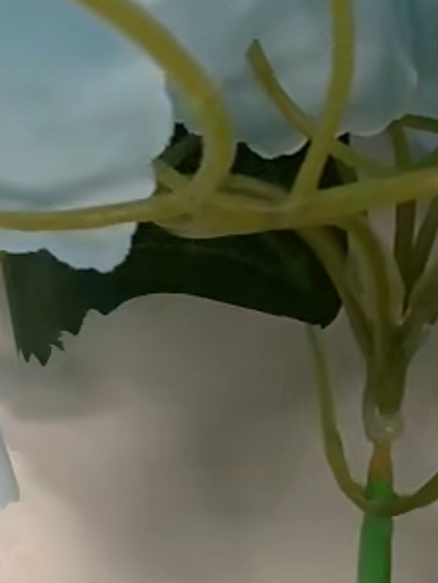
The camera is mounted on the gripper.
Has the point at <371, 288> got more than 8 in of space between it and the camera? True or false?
false
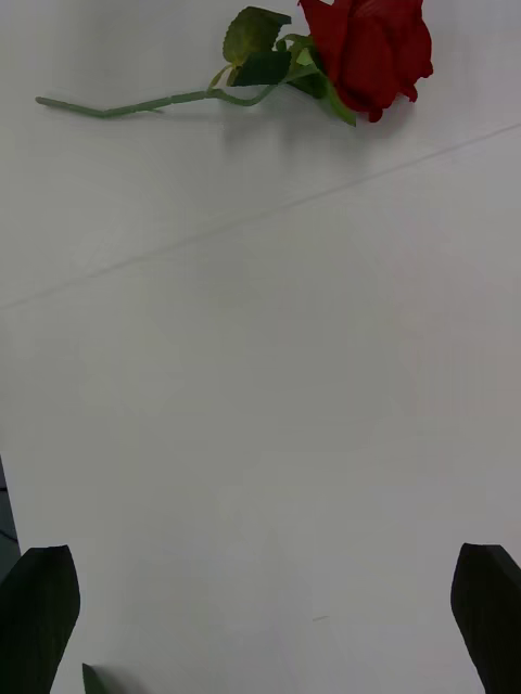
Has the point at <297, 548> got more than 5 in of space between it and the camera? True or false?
true
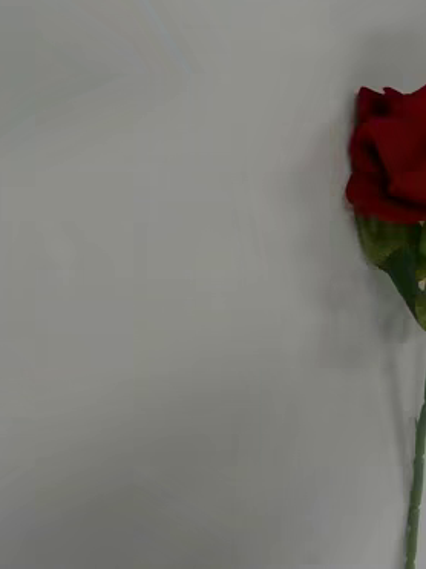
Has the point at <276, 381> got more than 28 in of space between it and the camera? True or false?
false
